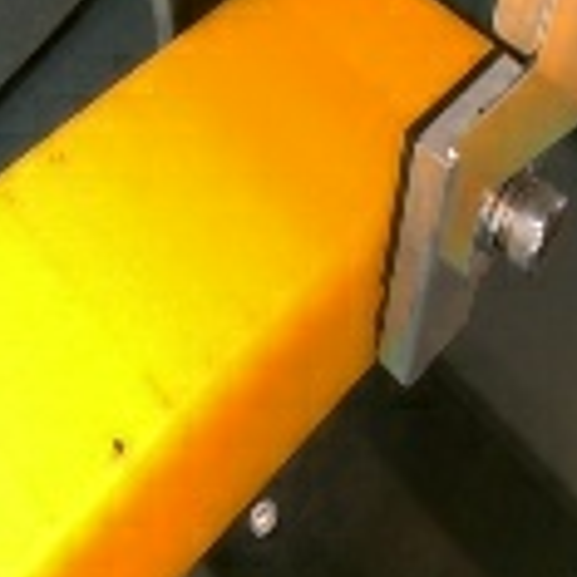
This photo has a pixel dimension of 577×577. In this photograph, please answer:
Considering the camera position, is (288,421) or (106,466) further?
(288,421)

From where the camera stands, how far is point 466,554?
28.5 centimetres

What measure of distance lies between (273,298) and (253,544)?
0.200m

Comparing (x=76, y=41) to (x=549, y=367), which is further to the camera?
(x=76, y=41)

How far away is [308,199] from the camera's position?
12.2cm

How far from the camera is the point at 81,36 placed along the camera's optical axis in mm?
418

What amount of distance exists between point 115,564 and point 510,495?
20.2cm

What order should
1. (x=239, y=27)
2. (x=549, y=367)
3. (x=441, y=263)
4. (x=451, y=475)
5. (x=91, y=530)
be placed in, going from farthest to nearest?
(x=549, y=367)
(x=451, y=475)
(x=239, y=27)
(x=441, y=263)
(x=91, y=530)

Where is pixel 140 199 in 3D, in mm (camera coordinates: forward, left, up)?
(120, 23, 10)

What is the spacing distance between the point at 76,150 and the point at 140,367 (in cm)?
3.4

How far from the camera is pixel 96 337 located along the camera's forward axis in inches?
4.21

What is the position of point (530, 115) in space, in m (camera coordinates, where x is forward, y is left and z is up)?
(0.115, -0.035, 0.018)

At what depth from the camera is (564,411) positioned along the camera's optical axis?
30.8 centimetres

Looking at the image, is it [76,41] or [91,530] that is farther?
[76,41]

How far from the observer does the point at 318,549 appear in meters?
0.294

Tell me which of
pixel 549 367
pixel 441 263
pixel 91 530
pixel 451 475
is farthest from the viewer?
pixel 549 367

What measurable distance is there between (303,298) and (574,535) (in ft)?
0.601

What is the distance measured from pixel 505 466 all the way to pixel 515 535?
1.9 centimetres

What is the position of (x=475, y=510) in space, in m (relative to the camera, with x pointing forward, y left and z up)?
(0.282, -0.069, -0.061)

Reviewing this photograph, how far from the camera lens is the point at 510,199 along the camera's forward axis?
0.371 feet

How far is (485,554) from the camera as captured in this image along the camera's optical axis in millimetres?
281

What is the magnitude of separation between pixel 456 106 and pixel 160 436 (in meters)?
0.056

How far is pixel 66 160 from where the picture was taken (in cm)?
12.3
